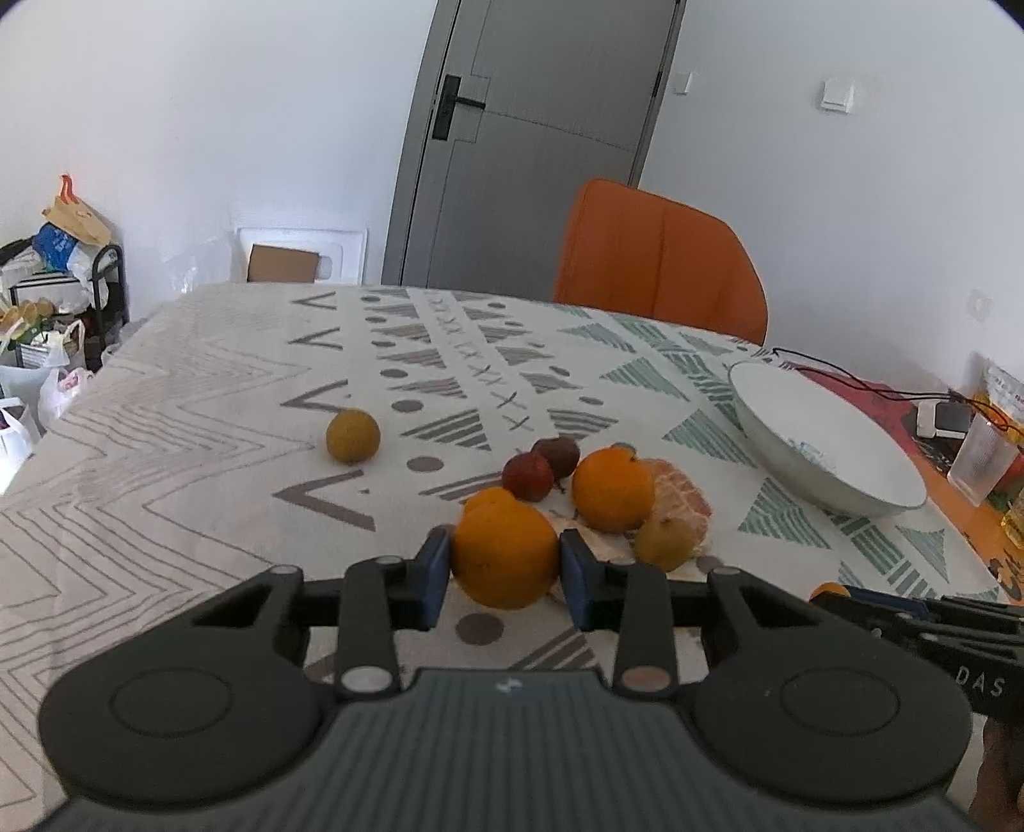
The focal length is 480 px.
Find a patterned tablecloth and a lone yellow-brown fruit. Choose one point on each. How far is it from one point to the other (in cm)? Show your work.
Patterned tablecloth: at (192, 436), depth ≈ 20.8 cm
Lone yellow-brown fruit: at (352, 436), depth ≈ 21.8 cm
Offset in the image plane ≈ 8.9 cm
Depth offset = 21.8 − 20.8 = 1.0 cm
Straight-line distance = √(offset in the image plane² + depth offset²) = √(8.9² + 1.0²) = 9.0 cm
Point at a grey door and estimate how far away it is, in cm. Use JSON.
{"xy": [532, 141], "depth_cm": 144.0}
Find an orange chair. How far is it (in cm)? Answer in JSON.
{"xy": [660, 256], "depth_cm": 80.8}
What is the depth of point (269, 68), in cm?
103.7
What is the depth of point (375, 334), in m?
0.350
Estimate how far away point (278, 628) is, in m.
0.071
